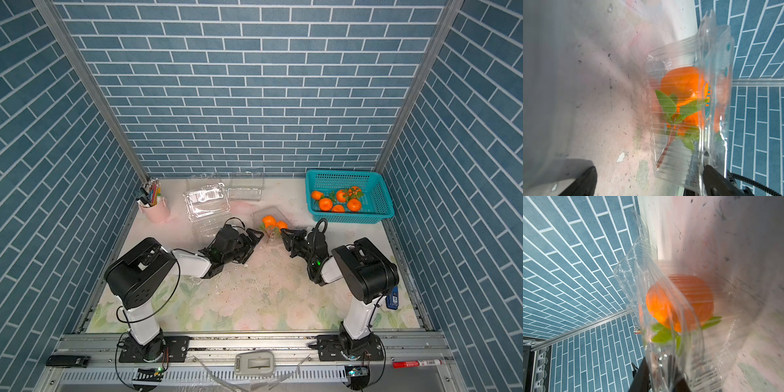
Tell me how far into the scene the spot at column 625, row 242 sits, measured from the camera.
[A] 45 centimeters
[B] 22 centimeters
-> [A] 45 centimeters
I'm wondering how far the spot at column 711, row 269 is from the spot at column 625, row 242.
[A] 71 centimeters
[B] 41 centimeters
-> [B] 41 centimeters
what is distance of the spot at column 748, row 274 to the camera
[A] 8 centimeters
[B] 14 centimeters
-> [A] 8 centimeters
Is it more than 8 centimeters from the camera to the spot at column 671, row 203?
[A] Yes
[B] No
-> [A] Yes
What is the depth value of the spot at column 751, row 253?
[A] 5 centimeters
[B] 7 centimeters
-> [B] 7 centimeters
